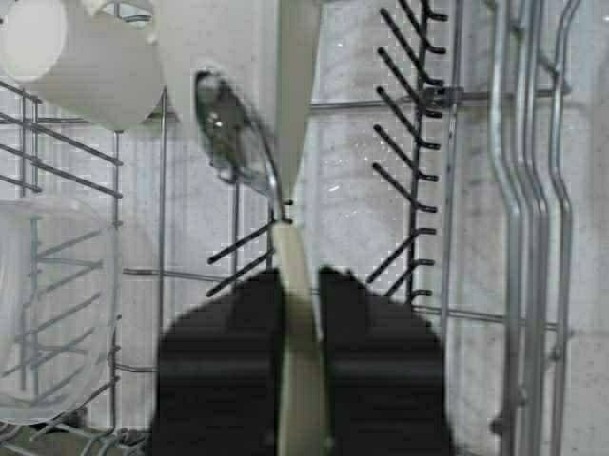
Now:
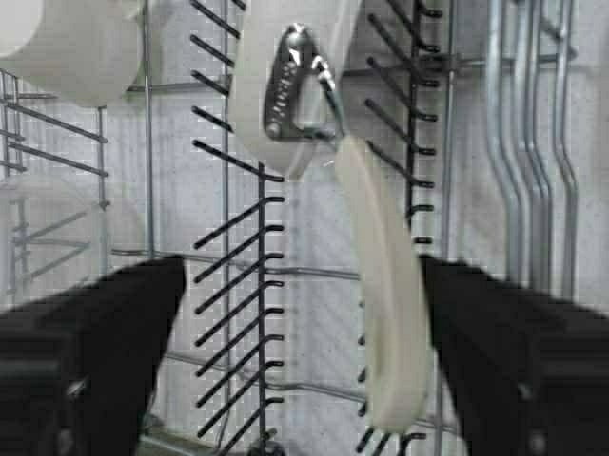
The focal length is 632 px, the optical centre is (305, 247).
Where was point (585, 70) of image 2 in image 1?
[578, 105]
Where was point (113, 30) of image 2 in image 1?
[135, 59]
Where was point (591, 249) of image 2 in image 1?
[585, 272]
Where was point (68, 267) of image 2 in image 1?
[81, 283]
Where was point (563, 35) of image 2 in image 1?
[558, 70]
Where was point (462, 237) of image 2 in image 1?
[463, 259]
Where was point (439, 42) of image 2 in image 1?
[442, 76]
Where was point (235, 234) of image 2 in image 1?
[242, 256]
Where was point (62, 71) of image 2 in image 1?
[85, 96]
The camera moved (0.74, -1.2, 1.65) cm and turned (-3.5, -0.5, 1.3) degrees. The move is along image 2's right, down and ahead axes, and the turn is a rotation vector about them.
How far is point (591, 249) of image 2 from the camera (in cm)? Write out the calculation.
In image 1: (585, 272)
Lens distortion: small
Corrected for the turn = (585, 272) rotated by (3.5, 0.5, -1.3) degrees = (592, 227)
Shift in y = 227 − 249 = -22 px
Pixels from centre = 227 − 247 = -20 px
Depth = (focal length × move down − pixels from centre × move ahead) ÷ shift = (632 × (-1.2) − (-20) × 1.65) ÷ (-22) = (-758.4 − (-33)) ÷ (-22) = -725.4 ÷ (-22) = 33.0 cm
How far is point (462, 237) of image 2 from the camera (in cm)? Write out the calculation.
In image 1: (463, 259)
Lens distortion: small
Corrected for the turn = (463, 259) rotated by (3.5, 0.5, -1.3) degrees = (469, 217)
Shift in y = 217 − 237 = -20 px
Pixels from centre = 217 − 247 = -30 px
Depth = (focal length × move down − pixels from centre × move ahead) ÷ shift = (632 × (-1.2) − (-30) × 1.65) ÷ (-20) = (-758.4 − (-49.5)) ÷ (-20) = -708.9 ÷ (-20) = 35.4 cm
